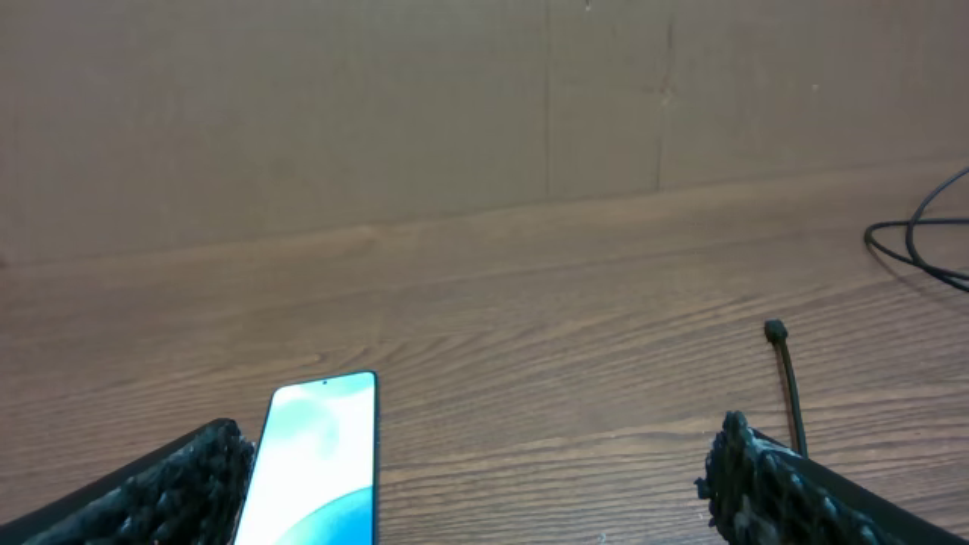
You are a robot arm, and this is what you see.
The displacement from the fingertips to the phone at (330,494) in the end-effector frame is 87 mm left, 163 mm down and 123 mm forward.
